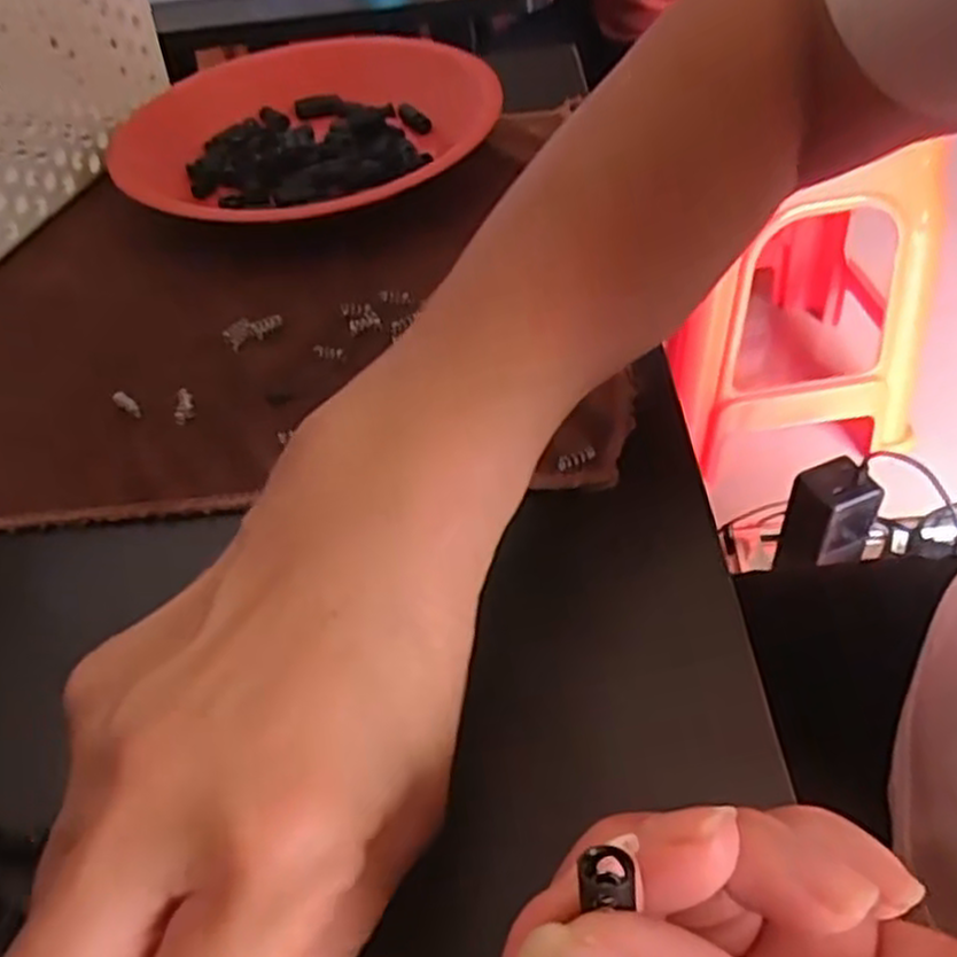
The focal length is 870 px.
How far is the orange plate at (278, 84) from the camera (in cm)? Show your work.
Endpoints: (109, 176), (499, 86)
Actual span ≈ 20.7 cm
Span in pixels = √((499 − 109)² + (176 − 86)²) = 400 px
Depth = focal length × actual span / span in pixels = 870 × 20.7 / 400 = 45.0 cm
